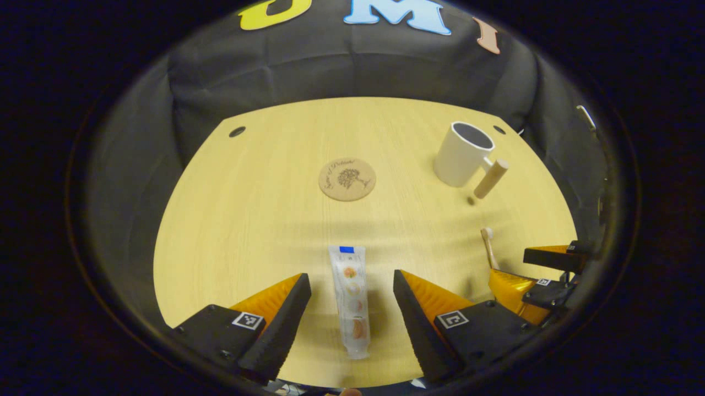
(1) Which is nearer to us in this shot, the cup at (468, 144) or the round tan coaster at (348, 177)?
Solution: the cup
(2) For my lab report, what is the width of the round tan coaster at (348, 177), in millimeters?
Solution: about 93 millimeters
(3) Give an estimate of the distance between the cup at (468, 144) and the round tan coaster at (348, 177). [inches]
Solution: about 7.9 inches
